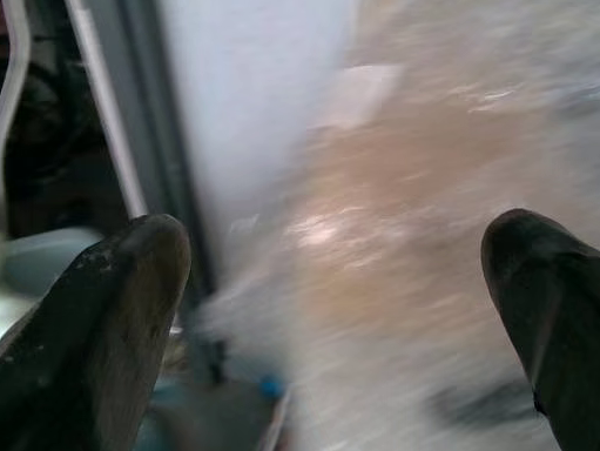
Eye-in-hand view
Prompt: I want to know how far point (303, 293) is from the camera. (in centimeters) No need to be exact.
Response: 18 centimeters

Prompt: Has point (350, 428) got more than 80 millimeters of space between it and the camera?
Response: yes

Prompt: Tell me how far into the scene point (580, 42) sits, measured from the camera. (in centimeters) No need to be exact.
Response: 17 centimeters

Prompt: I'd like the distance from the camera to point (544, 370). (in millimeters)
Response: 79 millimeters

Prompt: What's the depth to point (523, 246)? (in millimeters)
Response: 87 millimeters

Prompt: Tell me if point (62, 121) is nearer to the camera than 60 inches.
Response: yes

